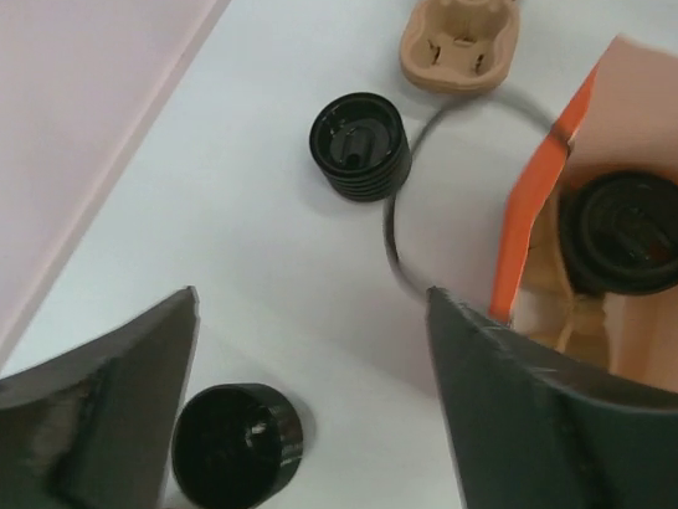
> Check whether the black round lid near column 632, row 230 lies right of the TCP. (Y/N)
Y
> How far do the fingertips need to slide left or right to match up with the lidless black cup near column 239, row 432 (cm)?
left by 6.5 centimeters
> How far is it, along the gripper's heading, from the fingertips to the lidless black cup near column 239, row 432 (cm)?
5.9 centimeters
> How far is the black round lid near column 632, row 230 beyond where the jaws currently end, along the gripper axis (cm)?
13.9 centimeters
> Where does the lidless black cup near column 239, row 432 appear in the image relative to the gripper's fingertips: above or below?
below
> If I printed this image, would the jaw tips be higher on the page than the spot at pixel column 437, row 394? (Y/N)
Y
